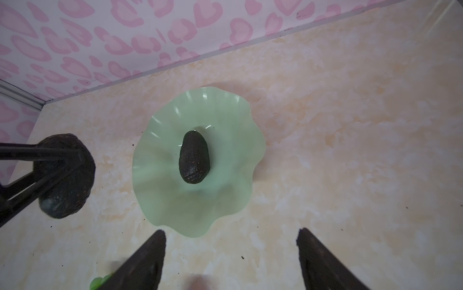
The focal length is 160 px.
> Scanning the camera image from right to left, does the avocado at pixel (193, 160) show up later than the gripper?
Yes
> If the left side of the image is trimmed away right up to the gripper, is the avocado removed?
Yes
